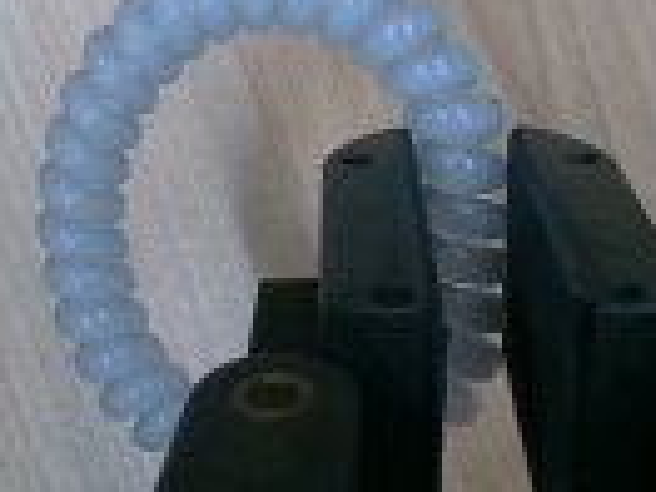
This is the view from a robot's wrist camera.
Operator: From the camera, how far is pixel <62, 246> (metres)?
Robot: approx. 0.097 m
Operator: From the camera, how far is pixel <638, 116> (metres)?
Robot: approx. 0.151 m
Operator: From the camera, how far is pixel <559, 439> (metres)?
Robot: approx. 0.079 m
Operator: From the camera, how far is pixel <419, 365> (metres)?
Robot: approx. 0.075 m
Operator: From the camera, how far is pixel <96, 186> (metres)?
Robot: approx. 0.095 m
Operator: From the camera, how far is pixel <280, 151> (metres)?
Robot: approx. 0.156 m
